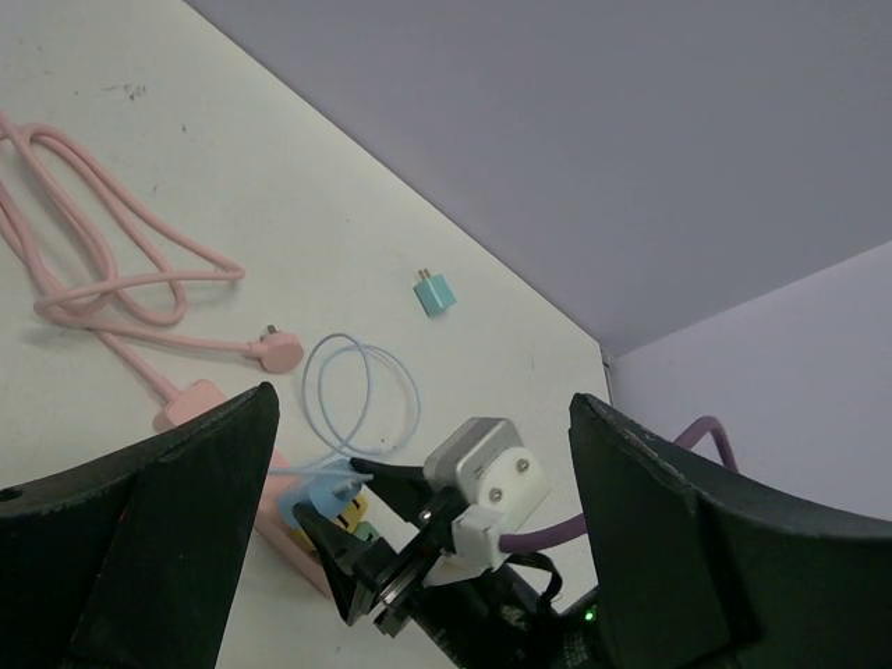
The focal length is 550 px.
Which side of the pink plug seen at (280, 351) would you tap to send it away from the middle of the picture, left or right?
right
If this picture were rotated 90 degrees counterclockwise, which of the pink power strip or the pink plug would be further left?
the pink plug
